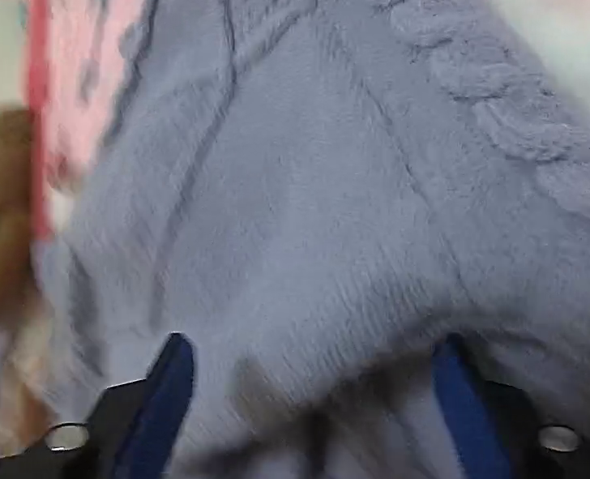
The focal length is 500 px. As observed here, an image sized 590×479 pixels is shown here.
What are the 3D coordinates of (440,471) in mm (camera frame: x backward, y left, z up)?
(-131, -42, -68)

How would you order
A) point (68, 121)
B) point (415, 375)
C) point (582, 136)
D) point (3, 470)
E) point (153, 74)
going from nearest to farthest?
point (3, 470), point (582, 136), point (415, 375), point (153, 74), point (68, 121)

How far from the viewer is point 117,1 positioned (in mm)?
423

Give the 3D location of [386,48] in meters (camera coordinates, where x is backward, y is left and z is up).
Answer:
(-0.128, -0.025, 0.052)

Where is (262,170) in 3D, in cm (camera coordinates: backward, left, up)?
(-16.9, 1.1, 2.3)

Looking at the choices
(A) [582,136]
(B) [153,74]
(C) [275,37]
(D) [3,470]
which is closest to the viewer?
(D) [3,470]

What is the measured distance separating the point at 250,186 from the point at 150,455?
10.8 cm

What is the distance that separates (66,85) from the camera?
584 mm

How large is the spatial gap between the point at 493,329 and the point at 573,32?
78 millimetres

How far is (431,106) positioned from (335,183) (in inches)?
1.48

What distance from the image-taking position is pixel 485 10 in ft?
0.37

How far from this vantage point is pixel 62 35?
2.179ft

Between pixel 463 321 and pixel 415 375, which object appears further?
pixel 415 375

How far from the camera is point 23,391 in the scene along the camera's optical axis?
548 millimetres

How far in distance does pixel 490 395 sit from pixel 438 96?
0.07 metres

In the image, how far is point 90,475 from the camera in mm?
70

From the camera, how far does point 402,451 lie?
0.465 ft

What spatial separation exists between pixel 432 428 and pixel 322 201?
74mm

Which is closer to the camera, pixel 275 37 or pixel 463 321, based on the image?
pixel 463 321

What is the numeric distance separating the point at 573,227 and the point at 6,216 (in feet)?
2.27

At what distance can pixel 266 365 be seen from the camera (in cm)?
14.7

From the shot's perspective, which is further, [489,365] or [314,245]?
[314,245]

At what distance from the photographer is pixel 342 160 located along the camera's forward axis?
0.14 meters
